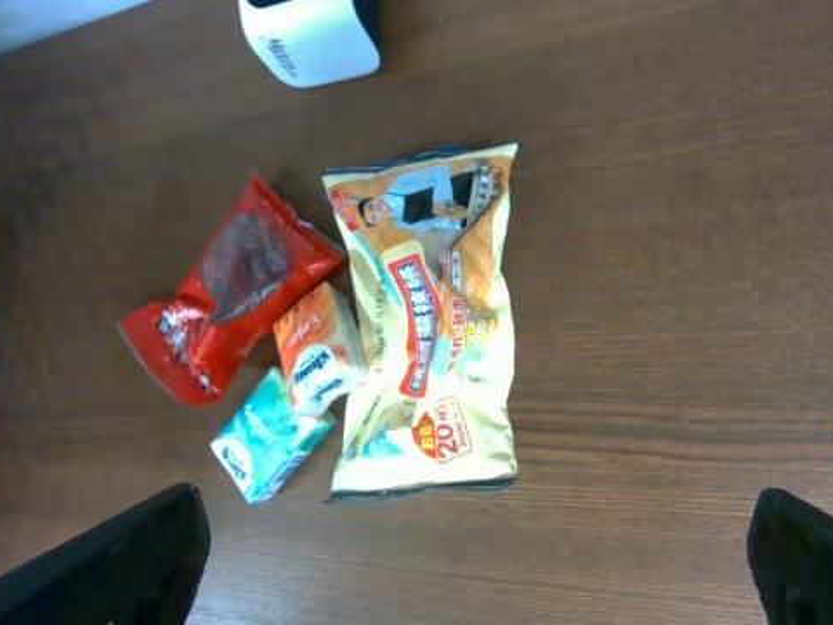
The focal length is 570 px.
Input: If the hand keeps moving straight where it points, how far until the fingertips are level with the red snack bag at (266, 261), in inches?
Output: Roughly 11.6 in.
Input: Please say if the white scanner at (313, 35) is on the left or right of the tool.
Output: Left.
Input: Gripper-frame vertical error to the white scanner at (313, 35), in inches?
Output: Up 3.3 in.
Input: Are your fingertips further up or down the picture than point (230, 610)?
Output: Up.
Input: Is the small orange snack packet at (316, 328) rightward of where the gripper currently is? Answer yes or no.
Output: No.
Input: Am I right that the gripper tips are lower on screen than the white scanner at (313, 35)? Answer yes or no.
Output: Yes.
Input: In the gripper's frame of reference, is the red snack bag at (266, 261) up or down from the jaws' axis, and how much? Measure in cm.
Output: Down 5.9 cm.
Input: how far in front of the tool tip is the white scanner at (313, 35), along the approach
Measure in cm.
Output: Roughly 36.1 cm.
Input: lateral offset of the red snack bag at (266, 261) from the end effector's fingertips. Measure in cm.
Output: Left 14.6 cm.
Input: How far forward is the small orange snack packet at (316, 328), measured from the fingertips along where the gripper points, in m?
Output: Roughly 0.241 m.
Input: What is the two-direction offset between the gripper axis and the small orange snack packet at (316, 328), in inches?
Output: Left 3.9 in and down 3.3 in.
